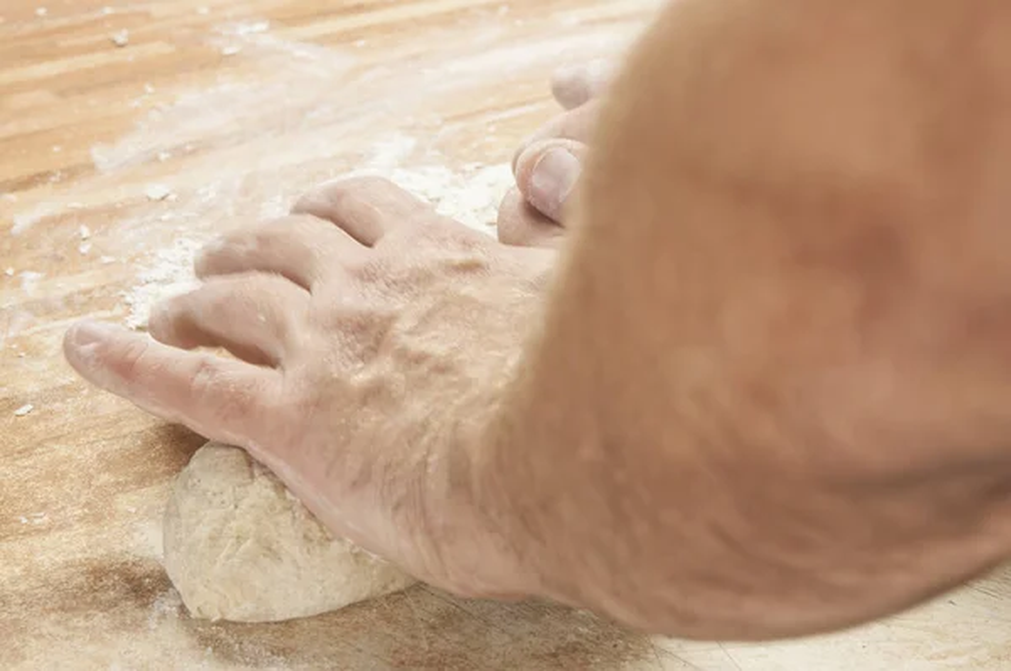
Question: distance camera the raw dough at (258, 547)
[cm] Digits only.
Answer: 57.3

